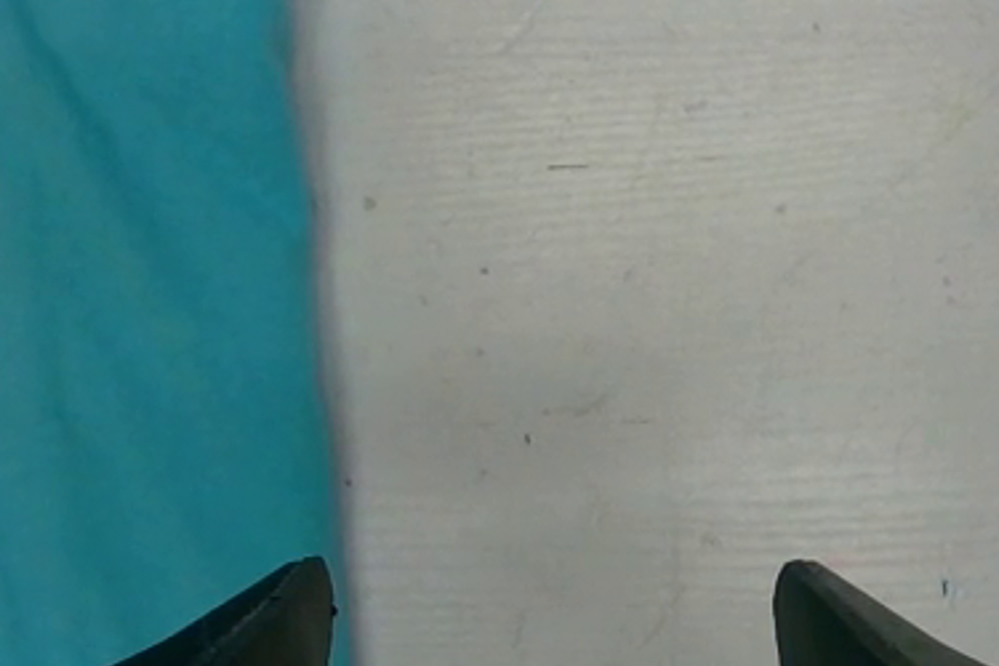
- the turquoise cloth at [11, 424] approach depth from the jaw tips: 0.086 m
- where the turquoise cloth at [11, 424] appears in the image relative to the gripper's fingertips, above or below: above
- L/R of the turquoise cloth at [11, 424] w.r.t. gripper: left
